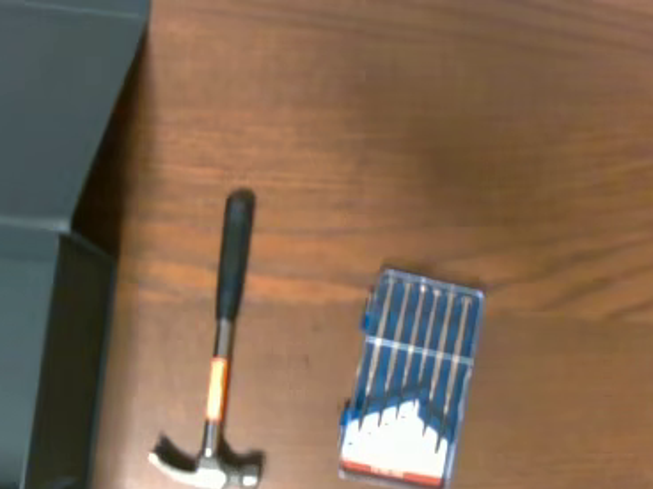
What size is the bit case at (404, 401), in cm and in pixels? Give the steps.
Actual size ≈ 13.4 cm
Endpoints: (389, 482), (429, 279)
Apparent size = √((429 − 389)² + (482 − 279)²) = 207 px
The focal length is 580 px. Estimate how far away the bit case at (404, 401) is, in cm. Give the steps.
Distance = focal length × actual size / apparent size = 580 × 13.4 / 207 = 37.5 cm
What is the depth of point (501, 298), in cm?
38.9
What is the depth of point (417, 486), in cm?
36.8
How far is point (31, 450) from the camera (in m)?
0.27
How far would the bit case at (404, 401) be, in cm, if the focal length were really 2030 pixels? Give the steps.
Distance = focal length × actual size / apparent size = 2030 × 13.4 / 207 = 131.4 cm
